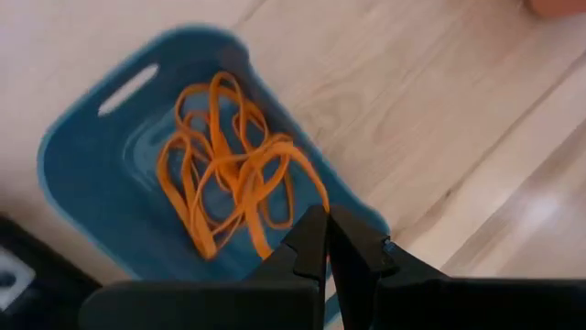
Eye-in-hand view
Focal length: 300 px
1. In terms of distance from the camera, does the surface at (410, 41) exceed the surface at (352, 217)?
yes
2. What's the depth of the surface at (408, 115) in this frame (mm)? Digits only.
212
3. What distance is there between the surface at (352, 152) and the surface at (410, 41) (mm)? Digits only.
86
